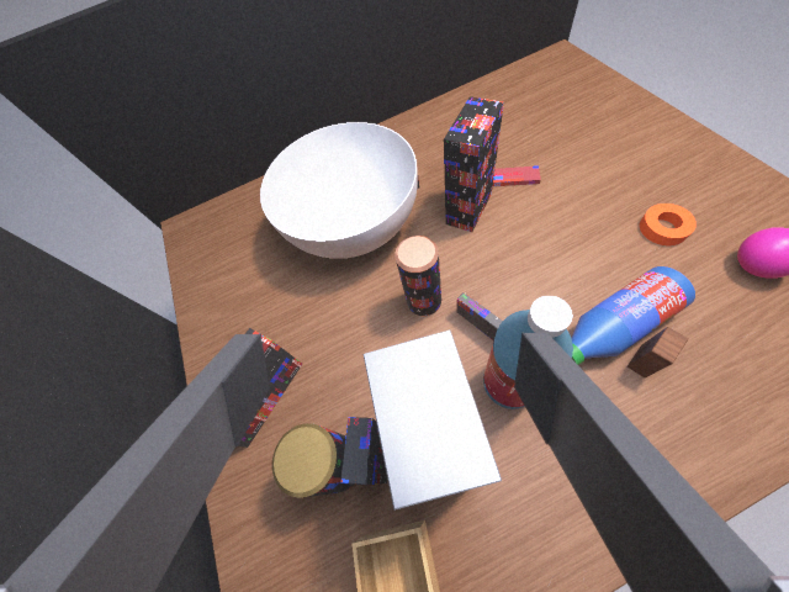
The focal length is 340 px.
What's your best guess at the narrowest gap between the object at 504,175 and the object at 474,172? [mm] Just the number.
17
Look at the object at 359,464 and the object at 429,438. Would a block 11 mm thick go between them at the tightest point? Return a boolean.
true
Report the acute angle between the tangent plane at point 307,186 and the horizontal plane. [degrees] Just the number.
54
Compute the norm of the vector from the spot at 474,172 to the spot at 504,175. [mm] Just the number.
175
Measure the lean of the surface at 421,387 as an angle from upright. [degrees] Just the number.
90
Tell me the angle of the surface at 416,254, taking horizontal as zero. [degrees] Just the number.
0
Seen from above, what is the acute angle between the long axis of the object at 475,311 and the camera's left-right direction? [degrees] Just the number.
45
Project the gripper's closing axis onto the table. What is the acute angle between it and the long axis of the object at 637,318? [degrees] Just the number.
30
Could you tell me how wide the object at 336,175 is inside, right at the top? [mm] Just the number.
238
